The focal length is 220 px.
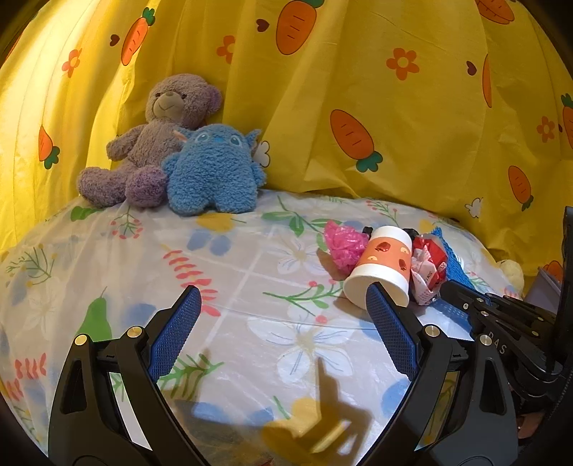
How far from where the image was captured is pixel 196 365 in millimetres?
145

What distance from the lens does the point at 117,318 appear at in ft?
0.522

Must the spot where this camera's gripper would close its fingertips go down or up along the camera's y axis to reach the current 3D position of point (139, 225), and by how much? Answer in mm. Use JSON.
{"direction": "up", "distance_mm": 40}

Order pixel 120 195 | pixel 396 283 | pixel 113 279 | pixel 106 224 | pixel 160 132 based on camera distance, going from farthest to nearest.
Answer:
pixel 160 132, pixel 120 195, pixel 106 224, pixel 113 279, pixel 396 283

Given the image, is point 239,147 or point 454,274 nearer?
point 454,274

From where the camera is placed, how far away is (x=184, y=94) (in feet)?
1.295

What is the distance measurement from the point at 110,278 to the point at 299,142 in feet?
1.227

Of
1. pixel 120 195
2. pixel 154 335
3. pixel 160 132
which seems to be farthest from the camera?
pixel 160 132

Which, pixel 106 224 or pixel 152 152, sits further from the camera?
pixel 152 152

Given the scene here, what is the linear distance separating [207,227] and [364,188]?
37.3 centimetres

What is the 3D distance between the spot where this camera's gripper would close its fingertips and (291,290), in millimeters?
120

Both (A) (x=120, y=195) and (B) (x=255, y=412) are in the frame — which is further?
(A) (x=120, y=195)

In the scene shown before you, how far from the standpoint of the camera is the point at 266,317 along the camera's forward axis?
206mm

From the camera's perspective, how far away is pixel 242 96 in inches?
15.87

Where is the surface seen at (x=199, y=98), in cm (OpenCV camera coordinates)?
(-19.6, -30.2, 41.5)

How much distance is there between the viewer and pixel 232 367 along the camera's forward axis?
152 mm

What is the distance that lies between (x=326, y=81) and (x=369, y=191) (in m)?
0.283

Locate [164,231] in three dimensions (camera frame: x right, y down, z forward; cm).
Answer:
(-18.4, 0.5, 30.3)

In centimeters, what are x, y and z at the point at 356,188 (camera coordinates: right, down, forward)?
(17.8, -9.9, 50.6)

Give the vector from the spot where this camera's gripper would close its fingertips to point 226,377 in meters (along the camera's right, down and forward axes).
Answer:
(-0.046, 0.086, 0.012)

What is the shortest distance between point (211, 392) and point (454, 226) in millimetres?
581

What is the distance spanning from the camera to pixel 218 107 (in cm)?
46.4

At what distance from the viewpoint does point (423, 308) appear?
22.4 centimetres

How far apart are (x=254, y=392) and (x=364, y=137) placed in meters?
0.504

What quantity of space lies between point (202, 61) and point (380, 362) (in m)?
0.666

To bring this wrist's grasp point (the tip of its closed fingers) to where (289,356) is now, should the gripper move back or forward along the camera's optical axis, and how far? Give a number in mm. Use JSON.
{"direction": "forward", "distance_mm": 39}

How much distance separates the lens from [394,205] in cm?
46.5
